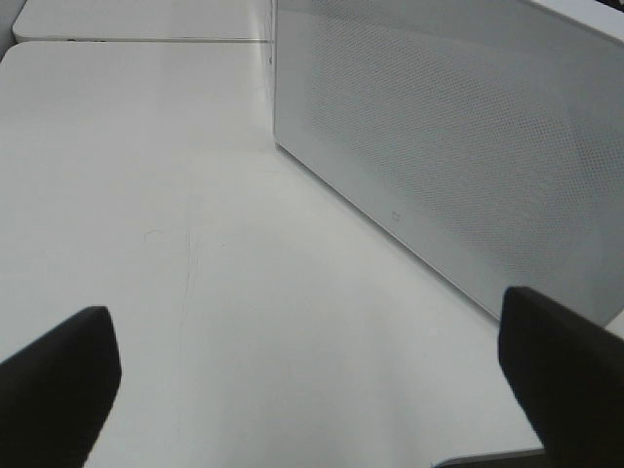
Order point (573, 87) and point (331, 32) by distance to the camera: which is closest?

Point (573, 87).

How far is point (331, 32) from point (537, 265)? Roughly is fine.

24 centimetres.

Compute the depth of point (419, 86) in camera coordinates. Roughly is fine.

35 centimetres.

